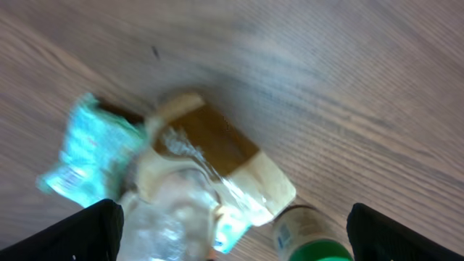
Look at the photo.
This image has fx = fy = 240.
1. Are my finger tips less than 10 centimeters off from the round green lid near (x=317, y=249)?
no
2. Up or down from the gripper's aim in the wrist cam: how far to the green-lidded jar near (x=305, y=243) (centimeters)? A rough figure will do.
down 12 centimeters
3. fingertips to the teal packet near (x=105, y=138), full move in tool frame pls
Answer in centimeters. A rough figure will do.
left 12 centimeters, then down 3 centimeters, then forward 12 centimeters
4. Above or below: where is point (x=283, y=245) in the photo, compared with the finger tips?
below
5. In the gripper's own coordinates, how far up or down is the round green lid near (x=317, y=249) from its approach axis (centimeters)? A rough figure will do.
down 12 centimeters
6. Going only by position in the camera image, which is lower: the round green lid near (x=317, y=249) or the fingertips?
the round green lid near (x=317, y=249)
